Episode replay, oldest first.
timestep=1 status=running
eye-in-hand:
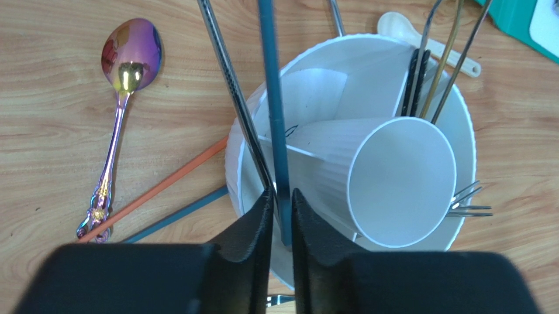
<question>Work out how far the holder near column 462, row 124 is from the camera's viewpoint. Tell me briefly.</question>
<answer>Roughly 17.7 cm.</answer>
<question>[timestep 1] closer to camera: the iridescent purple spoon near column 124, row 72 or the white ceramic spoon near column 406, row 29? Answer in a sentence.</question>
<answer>The iridescent purple spoon is in front.</answer>
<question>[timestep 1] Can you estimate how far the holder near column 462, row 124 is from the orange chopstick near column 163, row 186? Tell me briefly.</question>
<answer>Around 21.0 cm, point to point.</answer>
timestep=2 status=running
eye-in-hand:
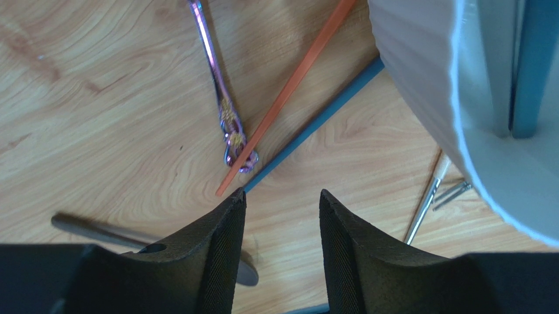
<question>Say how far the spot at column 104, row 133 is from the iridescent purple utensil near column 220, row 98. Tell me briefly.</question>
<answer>8.0 cm or so.</answer>
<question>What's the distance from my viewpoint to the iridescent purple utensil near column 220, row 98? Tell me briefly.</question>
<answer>Roughly 15.5 cm.</answer>
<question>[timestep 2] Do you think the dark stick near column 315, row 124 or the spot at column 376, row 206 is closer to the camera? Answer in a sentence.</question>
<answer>Pretty sure it's the dark stick near column 315, row 124.</answer>
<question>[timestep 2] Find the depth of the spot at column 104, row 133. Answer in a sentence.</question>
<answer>I'd estimate 17.3 cm.</answer>
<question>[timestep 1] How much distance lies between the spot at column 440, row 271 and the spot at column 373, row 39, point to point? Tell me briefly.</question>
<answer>Close to 14.3 cm.</answer>
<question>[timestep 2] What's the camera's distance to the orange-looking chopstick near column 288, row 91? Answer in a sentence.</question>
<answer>It's 15.3 cm away.</answer>
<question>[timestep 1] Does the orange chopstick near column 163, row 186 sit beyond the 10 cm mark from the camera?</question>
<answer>Yes</answer>
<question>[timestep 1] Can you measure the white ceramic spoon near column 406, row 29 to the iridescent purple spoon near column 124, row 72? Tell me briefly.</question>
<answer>Roughly 23.2 cm.</answer>
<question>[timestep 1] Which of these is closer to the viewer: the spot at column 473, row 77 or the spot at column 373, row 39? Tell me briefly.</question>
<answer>the spot at column 373, row 39</answer>
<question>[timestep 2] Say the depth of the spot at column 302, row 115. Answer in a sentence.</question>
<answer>It's about 16.2 cm away.</answer>
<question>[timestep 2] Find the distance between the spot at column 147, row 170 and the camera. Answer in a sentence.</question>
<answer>The camera is 18.8 cm from the spot at column 147, row 170.</answer>
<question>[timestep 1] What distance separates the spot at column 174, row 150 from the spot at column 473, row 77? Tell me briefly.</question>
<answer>Close to 30.2 cm.</answer>
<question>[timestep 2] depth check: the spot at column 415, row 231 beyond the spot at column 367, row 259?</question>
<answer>Yes</answer>
